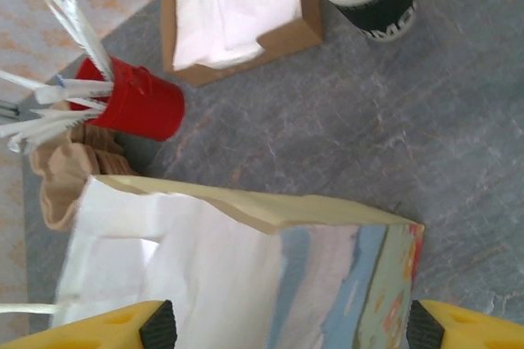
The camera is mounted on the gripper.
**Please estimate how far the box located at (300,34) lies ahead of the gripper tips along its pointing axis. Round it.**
36 centimeters.

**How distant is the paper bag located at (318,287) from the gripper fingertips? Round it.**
6 centimeters.

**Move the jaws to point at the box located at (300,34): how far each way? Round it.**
1 centimeter right and 5 centimeters up.

